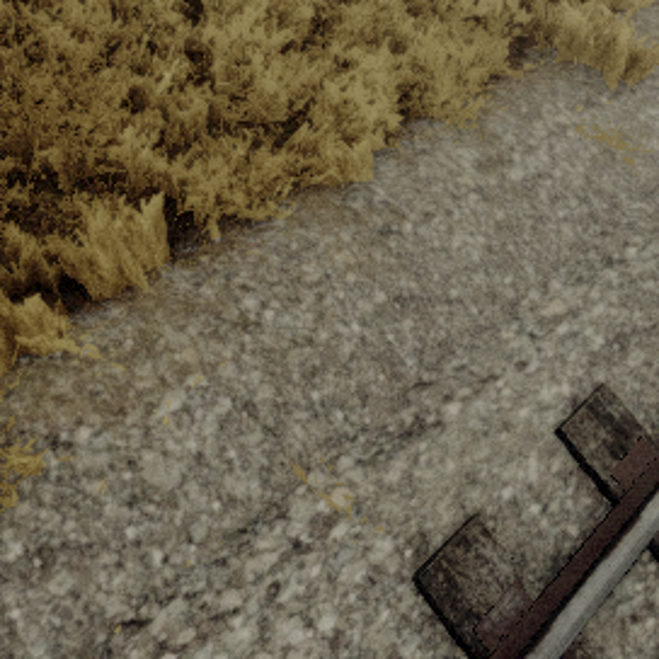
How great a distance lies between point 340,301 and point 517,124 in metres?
1.88

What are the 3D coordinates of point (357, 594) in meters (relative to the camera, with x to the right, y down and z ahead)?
(0.10, 1.01, 3.26)

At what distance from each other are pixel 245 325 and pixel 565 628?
5.85 feet

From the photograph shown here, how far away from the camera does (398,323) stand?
3947 mm

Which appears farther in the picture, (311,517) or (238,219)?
(238,219)

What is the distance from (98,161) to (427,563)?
2.61m

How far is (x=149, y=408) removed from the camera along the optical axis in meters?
3.35

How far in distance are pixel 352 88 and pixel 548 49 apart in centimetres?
196

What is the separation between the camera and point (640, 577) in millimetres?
3781

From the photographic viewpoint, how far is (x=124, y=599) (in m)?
3.07

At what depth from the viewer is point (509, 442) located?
3768 millimetres

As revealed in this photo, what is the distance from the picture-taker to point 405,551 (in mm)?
3397

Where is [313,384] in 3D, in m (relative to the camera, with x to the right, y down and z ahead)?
(-0.08, 0.23, 3.66)

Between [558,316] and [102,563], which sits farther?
[558,316]

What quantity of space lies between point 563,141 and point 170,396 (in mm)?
3014

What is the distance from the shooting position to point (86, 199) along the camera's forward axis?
405cm

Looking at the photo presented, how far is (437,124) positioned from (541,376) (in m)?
1.77

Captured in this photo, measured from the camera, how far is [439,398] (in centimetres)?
382

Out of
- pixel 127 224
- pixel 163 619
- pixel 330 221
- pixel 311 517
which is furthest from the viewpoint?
pixel 330 221

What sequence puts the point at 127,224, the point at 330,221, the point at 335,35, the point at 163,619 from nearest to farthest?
the point at 163,619 < the point at 127,224 < the point at 330,221 < the point at 335,35

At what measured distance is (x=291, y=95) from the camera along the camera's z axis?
4.46 m

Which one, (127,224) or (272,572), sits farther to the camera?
(127,224)

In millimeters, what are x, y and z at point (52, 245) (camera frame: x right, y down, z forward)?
(-1341, -415, 3638)
